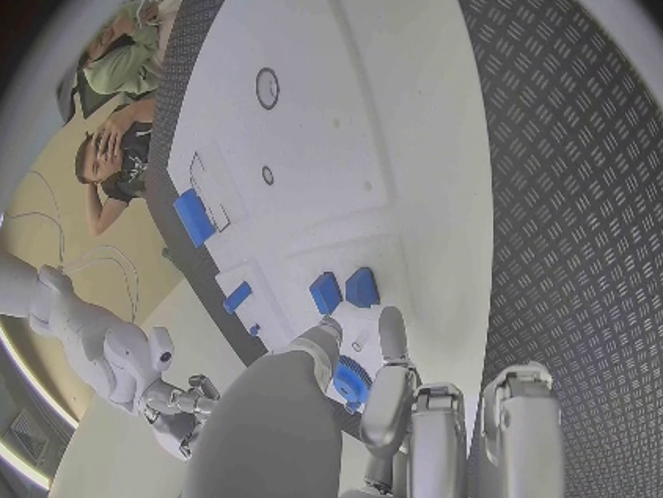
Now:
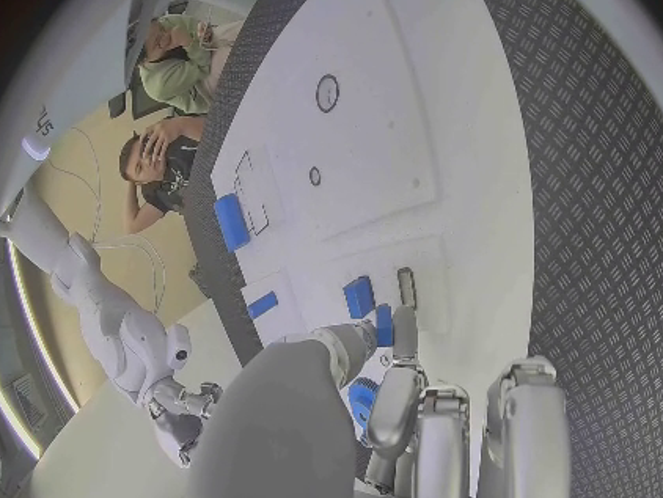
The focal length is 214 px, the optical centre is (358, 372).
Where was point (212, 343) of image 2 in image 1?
[195, 321]
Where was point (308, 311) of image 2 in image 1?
[282, 298]
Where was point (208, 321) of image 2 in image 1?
[188, 300]
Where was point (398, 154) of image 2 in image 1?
[347, 154]
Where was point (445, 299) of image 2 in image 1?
[406, 294]
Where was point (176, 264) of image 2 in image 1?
[148, 248]
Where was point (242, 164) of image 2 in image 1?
[194, 164]
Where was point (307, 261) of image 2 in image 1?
[273, 254]
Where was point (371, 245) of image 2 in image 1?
[331, 243]
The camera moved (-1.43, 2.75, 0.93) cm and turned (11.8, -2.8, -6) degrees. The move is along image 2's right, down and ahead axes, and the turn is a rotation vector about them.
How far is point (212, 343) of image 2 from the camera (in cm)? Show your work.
Match in image 1: (195, 321)
Lens distortion: too large to triangulate
Depth by eye: about 127.3 cm
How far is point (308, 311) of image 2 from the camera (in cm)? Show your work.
Match in image 1: (282, 298)
Lens distortion: too large to triangulate
Depth by eye: about 22.7 cm
